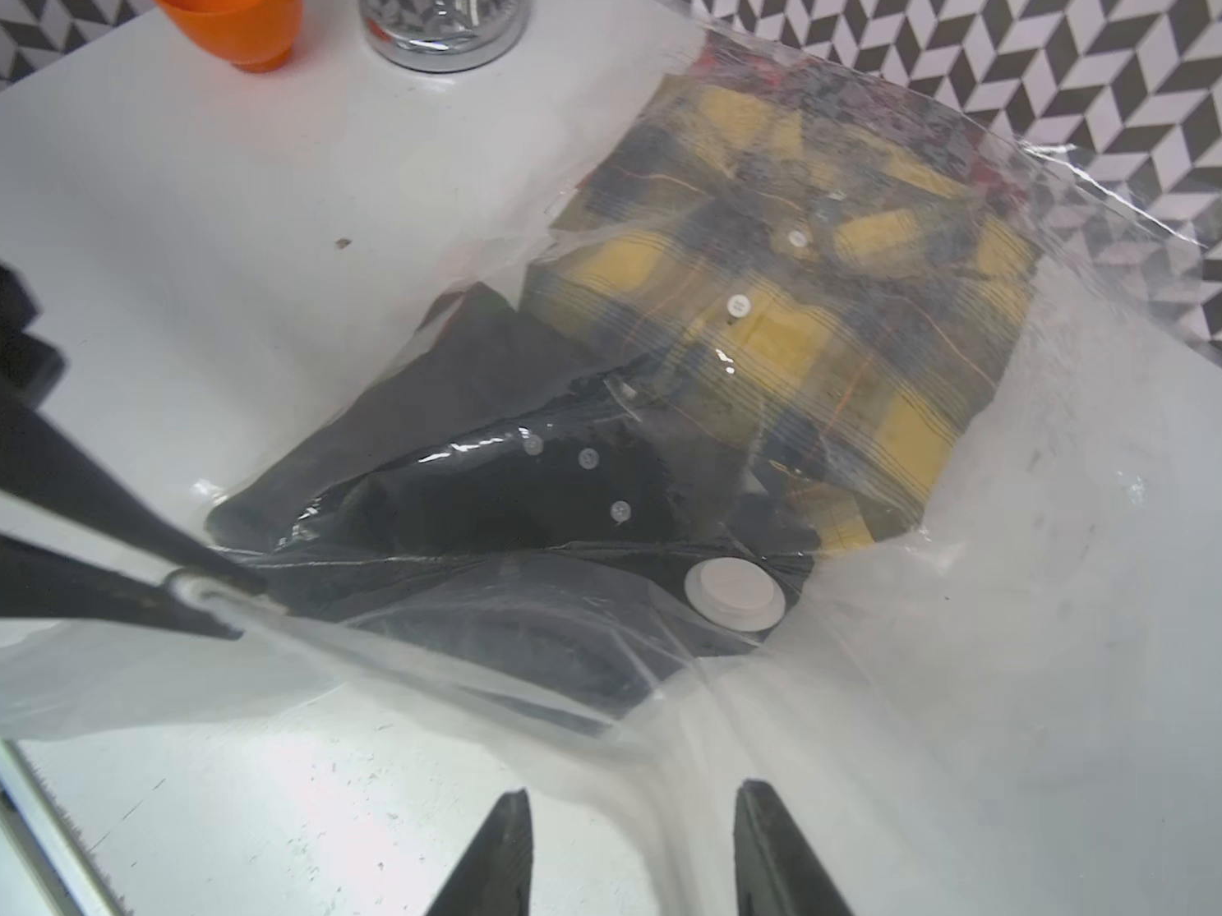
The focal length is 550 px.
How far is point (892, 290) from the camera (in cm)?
33.9
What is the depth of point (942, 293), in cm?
35.0
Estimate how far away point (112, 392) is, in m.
0.37
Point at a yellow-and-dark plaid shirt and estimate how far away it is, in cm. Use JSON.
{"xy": [790, 256], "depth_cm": 33.8}
